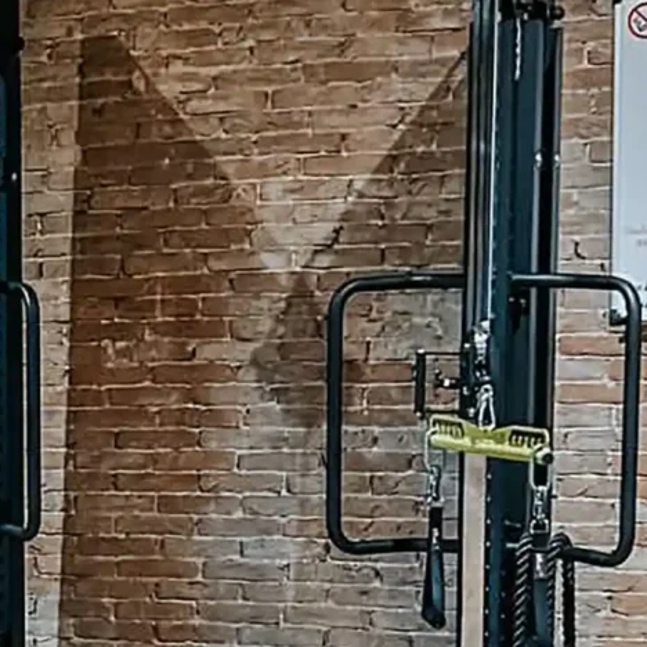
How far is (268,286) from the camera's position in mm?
5157

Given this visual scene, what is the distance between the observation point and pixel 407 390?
16.5ft

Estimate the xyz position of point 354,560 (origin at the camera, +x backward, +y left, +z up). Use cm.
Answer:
(-506, -9, -67)

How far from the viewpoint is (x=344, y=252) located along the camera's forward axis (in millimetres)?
5080

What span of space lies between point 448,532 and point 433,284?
1.02 m

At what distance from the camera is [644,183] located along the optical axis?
482 centimetres

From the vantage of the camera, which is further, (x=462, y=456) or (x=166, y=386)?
(x=166, y=386)

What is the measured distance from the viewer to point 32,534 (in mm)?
4616

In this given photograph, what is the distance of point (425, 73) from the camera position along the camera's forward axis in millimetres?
5027

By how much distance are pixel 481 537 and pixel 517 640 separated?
1.01 ft

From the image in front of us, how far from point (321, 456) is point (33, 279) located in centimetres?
102

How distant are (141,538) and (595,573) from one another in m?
1.33

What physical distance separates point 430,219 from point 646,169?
598 mm

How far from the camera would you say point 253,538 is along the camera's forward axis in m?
5.16

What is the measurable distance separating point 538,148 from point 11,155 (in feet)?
4.91

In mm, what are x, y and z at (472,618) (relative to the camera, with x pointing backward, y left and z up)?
(-4089, -339, -672)

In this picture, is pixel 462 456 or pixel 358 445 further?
pixel 358 445

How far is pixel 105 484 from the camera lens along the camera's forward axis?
208 inches

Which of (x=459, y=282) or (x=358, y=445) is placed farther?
(x=358, y=445)

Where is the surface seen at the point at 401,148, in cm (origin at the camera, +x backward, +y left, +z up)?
(-504, -21, 48)

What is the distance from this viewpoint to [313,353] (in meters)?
5.11
